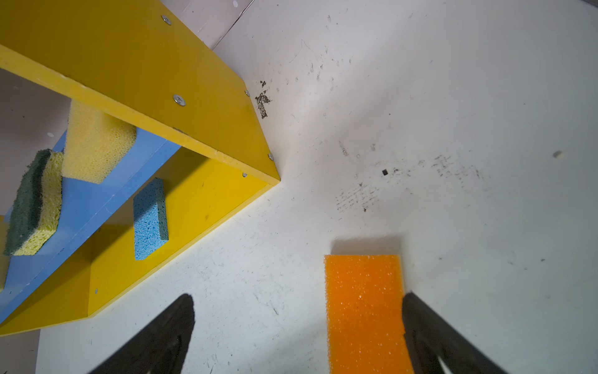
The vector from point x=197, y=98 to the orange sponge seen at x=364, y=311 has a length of 239 mm.
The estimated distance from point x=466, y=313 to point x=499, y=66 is 203 mm.
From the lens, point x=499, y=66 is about 190 mm away.
